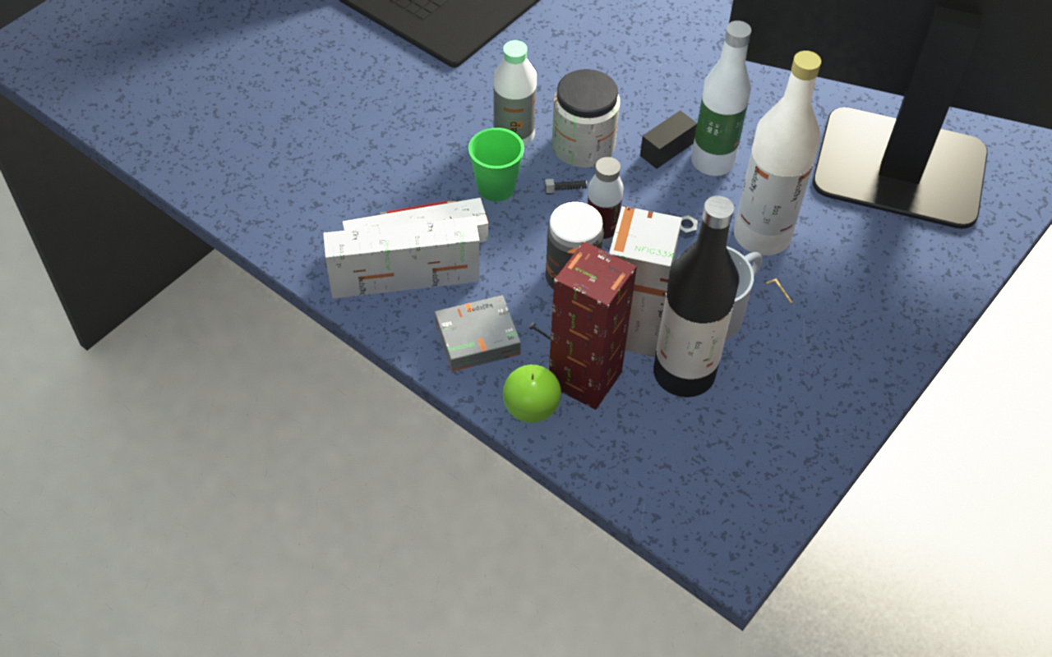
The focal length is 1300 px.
What's the distance to the bottle at 698,307 from the camera position? In centimetres, please. Leave out the unit.
Answer: 140
Taking depth into account, what's the distance between the bolt at 562,186 and the box at 402,257? In centimetres, please. Leave out the unit.
Answer: 27
distance from the bottle at 698,307 to the cup at 496,154? In centimetres, please. Leave out the unit.
Answer: 44
distance the spot at 929,191 and the spot at 482,0
In centimetres, please. Leave out the unit.
Answer: 71
